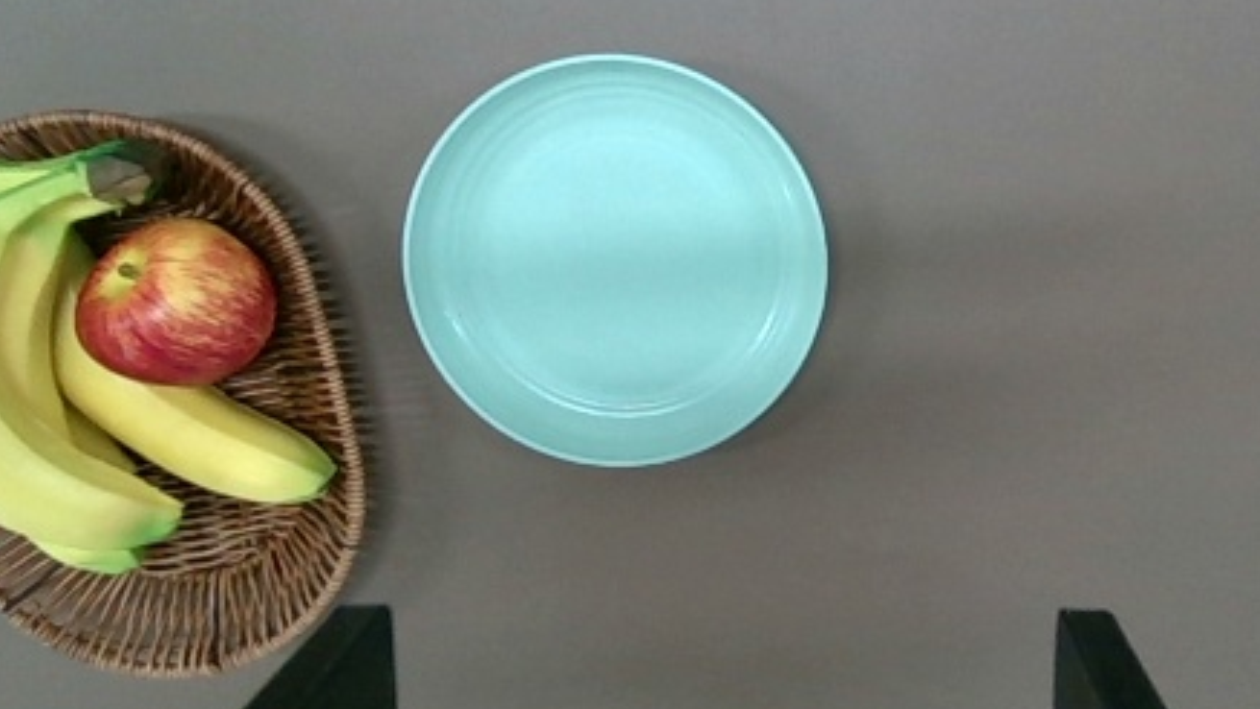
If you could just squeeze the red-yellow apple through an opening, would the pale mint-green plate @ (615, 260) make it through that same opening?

No

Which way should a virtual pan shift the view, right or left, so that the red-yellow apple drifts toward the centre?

Left

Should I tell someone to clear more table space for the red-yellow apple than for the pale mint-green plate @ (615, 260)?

No

